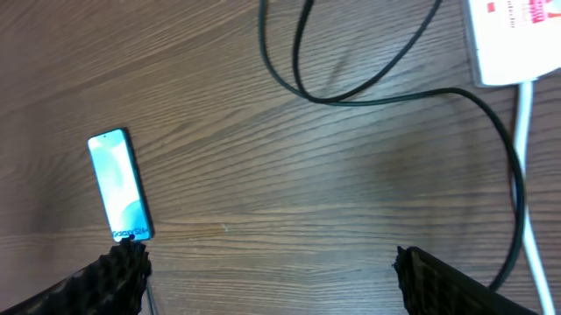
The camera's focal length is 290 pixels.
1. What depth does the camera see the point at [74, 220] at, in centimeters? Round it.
approximately 45 cm
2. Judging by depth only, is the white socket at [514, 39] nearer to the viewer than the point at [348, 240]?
yes
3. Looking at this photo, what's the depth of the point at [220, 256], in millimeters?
approximately 363 mm
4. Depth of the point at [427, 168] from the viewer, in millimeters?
approximately 271 mm
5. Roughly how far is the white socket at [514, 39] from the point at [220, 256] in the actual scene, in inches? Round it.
approximately 14 in
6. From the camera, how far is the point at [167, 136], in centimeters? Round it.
approximately 37 cm
